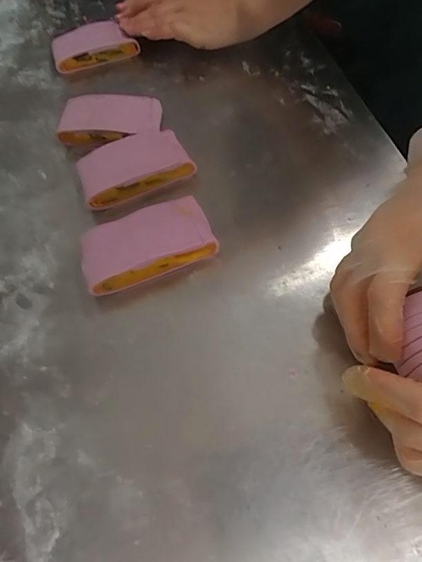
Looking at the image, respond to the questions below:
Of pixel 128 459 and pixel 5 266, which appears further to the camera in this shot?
pixel 5 266

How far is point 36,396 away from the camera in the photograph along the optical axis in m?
0.280

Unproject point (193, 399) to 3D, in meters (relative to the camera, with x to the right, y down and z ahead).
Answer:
(-0.013, 0.085, 0.281)

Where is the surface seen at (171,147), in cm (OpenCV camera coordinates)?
(-3.9, -13.3, 38.8)

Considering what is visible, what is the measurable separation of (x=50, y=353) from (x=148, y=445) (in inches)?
4.04

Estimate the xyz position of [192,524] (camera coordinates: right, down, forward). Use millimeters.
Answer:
(-11, 148, 238)

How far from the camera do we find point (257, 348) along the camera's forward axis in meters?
0.300

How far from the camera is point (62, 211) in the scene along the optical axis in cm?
37.2

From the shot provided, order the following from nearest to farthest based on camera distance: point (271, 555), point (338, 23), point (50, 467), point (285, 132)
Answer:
point (271, 555)
point (50, 467)
point (285, 132)
point (338, 23)

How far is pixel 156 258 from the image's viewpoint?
12.27 inches

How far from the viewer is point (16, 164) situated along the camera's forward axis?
16.02 inches

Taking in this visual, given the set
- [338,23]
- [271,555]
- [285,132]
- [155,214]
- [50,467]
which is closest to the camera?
[271,555]

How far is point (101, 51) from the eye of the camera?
1.609 feet

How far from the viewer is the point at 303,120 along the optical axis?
1.402ft

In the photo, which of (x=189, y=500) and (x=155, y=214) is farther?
(x=155, y=214)

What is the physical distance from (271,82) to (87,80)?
0.229 meters

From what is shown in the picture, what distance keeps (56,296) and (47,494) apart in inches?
5.76

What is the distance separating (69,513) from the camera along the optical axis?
0.795ft

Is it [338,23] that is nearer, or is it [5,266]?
[5,266]

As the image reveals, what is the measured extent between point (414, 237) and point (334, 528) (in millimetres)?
180

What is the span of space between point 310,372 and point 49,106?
0.419 m

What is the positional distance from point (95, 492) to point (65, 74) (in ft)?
1.562

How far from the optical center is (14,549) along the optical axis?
0.234 metres
